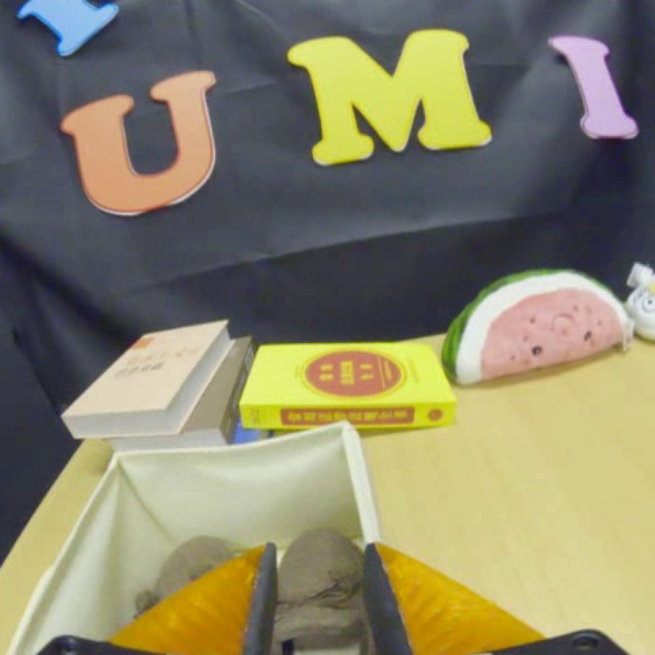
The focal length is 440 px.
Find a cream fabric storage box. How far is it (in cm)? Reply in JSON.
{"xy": [209, 494], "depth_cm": 31.0}
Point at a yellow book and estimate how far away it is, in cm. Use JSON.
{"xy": [347, 386], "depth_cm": 53.0}
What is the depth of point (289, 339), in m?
0.867
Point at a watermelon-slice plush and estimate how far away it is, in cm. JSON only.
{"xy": [537, 326], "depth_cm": 54.8}
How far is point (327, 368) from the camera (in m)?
0.572
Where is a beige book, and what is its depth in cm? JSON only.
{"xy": [154, 384], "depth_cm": 50.5}
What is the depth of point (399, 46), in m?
0.625
